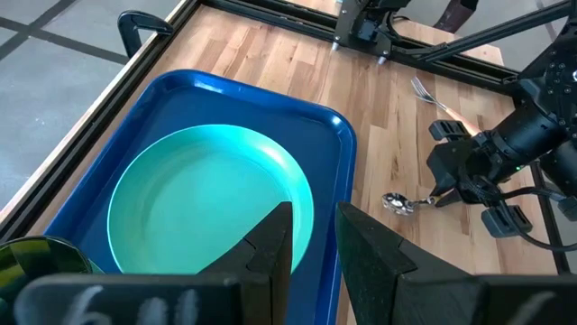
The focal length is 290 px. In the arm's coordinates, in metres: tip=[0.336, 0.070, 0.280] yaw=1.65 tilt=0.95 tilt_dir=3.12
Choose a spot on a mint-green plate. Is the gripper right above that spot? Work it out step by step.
Mint-green plate: at (207, 181)
Going straight down, the gripper lands at: (266, 315)
Offset right in the picture ≈ -0.093 m
Offset up in the picture ≈ 0.171 m
Picture right, in the arm's axes = (cos(yaw), sin(yaw)) = (cos(1.65), sin(1.65)) = (-0.079, 0.997)
Picture up, in the arm's axes = (-sin(yaw), cos(yaw)) = (-0.997, -0.079)
Move = offset right · picture right + offset up · picture up = -0.093 · (-0.079, 0.997) + 0.171 · (-0.997, -0.079) = (-0.163, -0.106) m
Target = tip + move = (0.336, 0.070) + (-0.163, -0.106) = (0.173, -0.036) m
Distance to move = √((-0.163)² + (-0.106)²) = 0.194 m
Lined up (within 0.02 m)? 0.194 ≥ 0.02, so no
